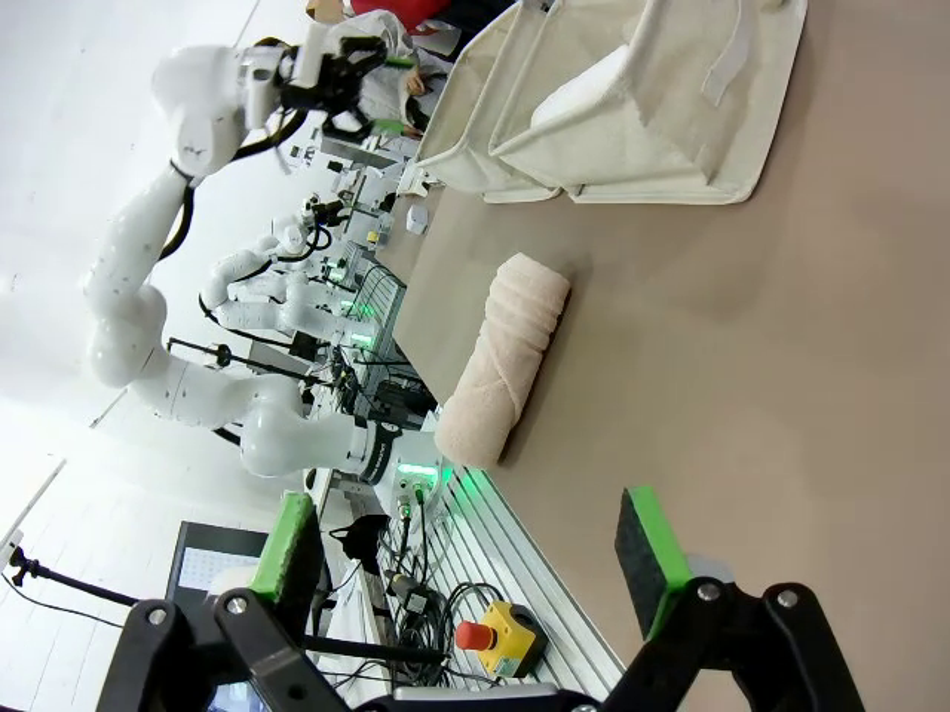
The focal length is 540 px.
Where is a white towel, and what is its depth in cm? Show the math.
Position in the image: (526, 292)
Opposite edges: (461, 462), (540, 264)
Apparent size = √((540 − 461)² + (462 − 264)²) = 213 px
Real size ≈ 21.3 cm
Depth = focal length × real size ÷ apparent size = 540 × 21.3 ÷ 213 = 54.0 cm
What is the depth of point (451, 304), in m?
0.865
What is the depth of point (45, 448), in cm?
316.3
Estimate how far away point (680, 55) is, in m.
0.291
